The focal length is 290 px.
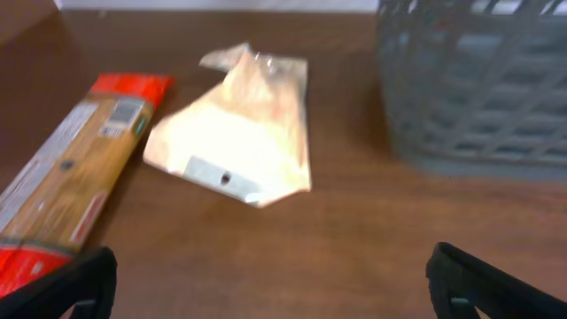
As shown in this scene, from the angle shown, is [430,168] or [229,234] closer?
[229,234]

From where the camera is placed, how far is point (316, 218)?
252mm

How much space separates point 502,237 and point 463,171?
6.4cm

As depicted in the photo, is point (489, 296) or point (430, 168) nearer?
point (489, 296)

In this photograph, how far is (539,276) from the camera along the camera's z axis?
0.214 metres

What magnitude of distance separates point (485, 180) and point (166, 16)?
23.29 inches

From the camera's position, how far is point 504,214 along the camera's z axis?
0.249 meters

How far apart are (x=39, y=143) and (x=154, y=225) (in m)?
0.198

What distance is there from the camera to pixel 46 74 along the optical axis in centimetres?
42.4

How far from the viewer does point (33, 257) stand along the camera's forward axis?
0.676ft

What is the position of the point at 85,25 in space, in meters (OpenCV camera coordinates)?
(-0.377, -0.255, 0.539)

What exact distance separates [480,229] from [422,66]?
0.482ft

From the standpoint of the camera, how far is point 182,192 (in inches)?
10.80

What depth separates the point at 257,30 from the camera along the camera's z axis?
0.501 m

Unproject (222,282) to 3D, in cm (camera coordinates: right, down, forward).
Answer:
(-4.7, 9.3, 21.8)

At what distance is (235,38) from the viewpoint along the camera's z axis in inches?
19.02

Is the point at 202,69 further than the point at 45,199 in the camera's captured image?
Yes

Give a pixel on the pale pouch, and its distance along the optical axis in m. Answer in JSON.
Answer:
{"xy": [235, 133], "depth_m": 0.251}
